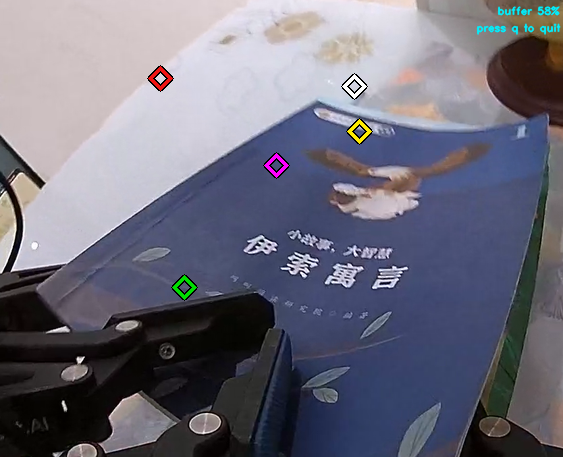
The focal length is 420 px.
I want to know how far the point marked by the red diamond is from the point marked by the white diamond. 31.2 cm
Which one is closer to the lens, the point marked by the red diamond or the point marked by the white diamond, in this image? the point marked by the white diamond
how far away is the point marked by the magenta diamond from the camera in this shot 22.3 cm
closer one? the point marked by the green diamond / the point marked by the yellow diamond the point marked by the green diamond
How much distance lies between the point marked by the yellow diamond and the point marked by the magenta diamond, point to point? 6.1 cm
